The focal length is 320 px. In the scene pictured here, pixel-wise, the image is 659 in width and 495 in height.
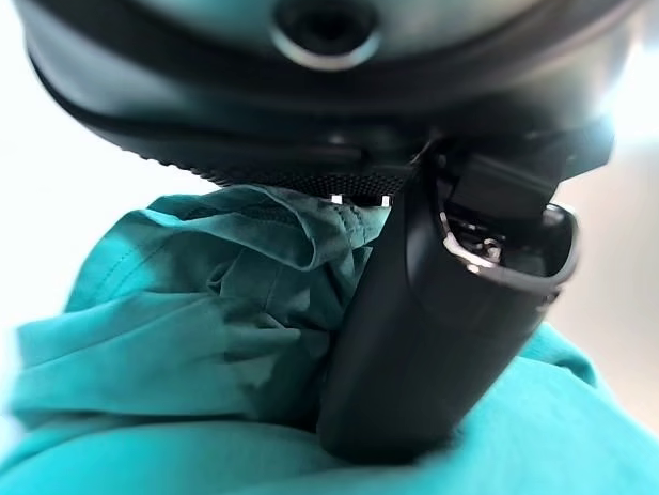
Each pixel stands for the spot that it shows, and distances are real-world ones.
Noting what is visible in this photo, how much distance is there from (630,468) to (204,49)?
14.6 centimetres

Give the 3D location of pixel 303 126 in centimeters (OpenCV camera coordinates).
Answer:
(-0.5, -2.3, 6.4)

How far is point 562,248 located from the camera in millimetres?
64

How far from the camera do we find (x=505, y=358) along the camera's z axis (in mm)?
69

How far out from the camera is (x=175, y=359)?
0.329 ft

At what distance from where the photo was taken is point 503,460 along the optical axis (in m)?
0.09

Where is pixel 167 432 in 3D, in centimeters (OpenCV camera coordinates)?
(-4.7, 5.4, 9.5)

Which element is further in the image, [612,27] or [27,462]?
[27,462]

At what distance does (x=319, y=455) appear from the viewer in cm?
8.9

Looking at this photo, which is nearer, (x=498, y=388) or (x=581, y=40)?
(x=581, y=40)

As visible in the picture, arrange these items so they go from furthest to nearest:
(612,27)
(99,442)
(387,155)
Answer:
(99,442), (387,155), (612,27)

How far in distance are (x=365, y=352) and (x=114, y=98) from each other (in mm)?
72

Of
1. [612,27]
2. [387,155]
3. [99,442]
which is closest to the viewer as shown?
[612,27]

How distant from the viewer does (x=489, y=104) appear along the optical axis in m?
0.06

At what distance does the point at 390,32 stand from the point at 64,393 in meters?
0.14

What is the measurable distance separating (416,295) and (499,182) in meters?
0.03

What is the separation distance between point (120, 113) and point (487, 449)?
119 mm

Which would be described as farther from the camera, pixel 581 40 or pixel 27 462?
pixel 27 462

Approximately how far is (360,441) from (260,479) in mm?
28

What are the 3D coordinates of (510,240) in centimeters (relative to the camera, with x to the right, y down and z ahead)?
(3.8, -0.2, 6.7)

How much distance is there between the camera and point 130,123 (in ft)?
0.22

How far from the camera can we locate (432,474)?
81 mm

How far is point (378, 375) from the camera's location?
0.248 ft
